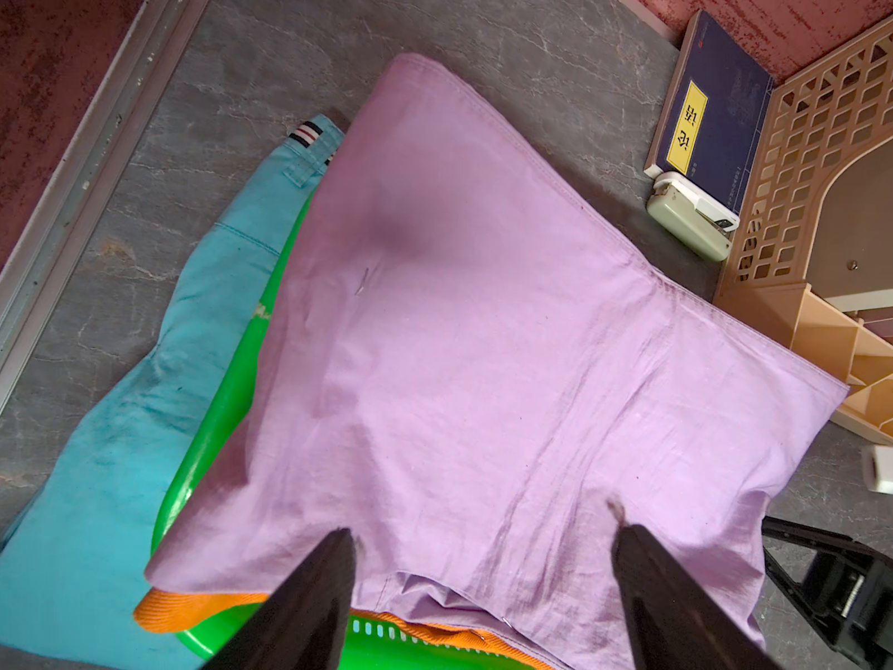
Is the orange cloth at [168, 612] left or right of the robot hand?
Pretty sure it's left.
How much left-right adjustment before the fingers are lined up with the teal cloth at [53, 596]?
Approximately 10.2 in to the left.
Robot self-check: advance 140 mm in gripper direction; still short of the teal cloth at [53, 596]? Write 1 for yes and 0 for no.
0
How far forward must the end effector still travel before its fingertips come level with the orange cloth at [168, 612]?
Looks like 0.9 in.
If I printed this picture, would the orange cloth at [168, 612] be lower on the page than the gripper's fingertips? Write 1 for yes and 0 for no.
1.
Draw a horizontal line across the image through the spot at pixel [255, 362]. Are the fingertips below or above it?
In the image, the fingertips are below the spot at pixel [255, 362].
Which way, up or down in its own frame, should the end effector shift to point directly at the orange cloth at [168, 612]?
It's down in the gripper's frame.
